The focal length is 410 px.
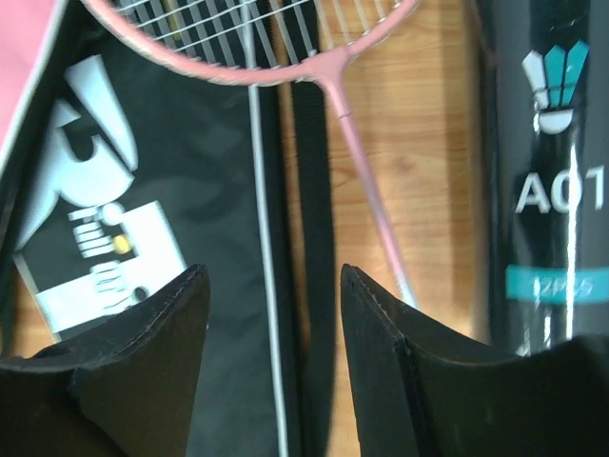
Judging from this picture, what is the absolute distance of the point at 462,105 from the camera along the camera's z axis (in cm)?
21.9

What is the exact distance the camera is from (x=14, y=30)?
0.629 ft

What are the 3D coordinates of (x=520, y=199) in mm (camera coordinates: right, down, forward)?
(87, -12, 171)

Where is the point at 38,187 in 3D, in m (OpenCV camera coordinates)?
(-0.161, -0.025, 0.233)

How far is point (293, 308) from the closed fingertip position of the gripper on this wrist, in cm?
9.4

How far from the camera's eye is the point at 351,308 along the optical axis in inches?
4.77

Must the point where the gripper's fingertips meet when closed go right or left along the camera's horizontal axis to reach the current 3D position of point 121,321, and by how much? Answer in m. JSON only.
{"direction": "left", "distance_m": 0.025}

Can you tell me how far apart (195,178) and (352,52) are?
106 millimetres

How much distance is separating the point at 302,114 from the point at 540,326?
150 millimetres

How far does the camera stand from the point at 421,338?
0.271ft

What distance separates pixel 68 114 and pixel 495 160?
22.4 centimetres

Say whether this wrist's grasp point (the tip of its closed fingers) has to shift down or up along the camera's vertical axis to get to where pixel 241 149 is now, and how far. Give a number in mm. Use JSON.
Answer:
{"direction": "up", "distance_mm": 61}

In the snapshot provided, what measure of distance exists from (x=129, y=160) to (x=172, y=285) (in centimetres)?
13.7

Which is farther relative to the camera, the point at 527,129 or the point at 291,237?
the point at 291,237

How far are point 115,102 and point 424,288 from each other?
206 millimetres

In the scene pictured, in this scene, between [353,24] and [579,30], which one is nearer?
[579,30]

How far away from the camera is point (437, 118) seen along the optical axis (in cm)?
22.2

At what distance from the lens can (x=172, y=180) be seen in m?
0.228

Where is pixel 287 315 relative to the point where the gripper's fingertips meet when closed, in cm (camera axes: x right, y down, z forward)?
(0.7, 3.3, 8.6)

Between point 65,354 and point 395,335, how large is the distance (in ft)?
0.204

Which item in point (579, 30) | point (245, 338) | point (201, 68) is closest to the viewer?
point (579, 30)

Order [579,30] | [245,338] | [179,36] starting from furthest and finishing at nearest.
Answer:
[245,338] > [179,36] > [579,30]

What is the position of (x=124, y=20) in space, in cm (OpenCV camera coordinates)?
(-8.1, -9.4, 17.6)

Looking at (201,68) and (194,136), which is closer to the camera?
(201,68)

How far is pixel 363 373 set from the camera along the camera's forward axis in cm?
10.5

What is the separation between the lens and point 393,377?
0.263 feet

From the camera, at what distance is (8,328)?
0.267 metres
